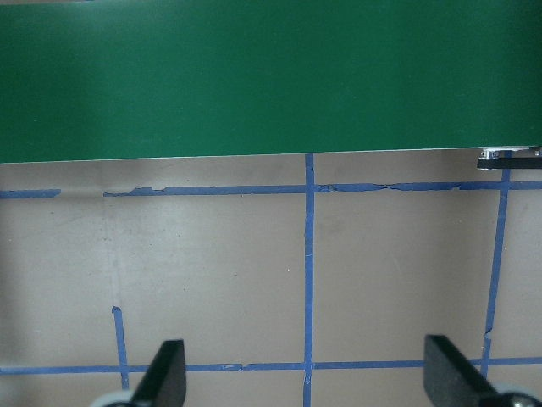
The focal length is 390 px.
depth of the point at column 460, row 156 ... 46.7 cm
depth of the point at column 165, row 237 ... 48.5 cm
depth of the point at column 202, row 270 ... 49.4 cm
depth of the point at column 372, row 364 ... 52.4 cm
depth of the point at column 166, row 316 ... 50.7 cm
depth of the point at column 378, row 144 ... 39.0 cm
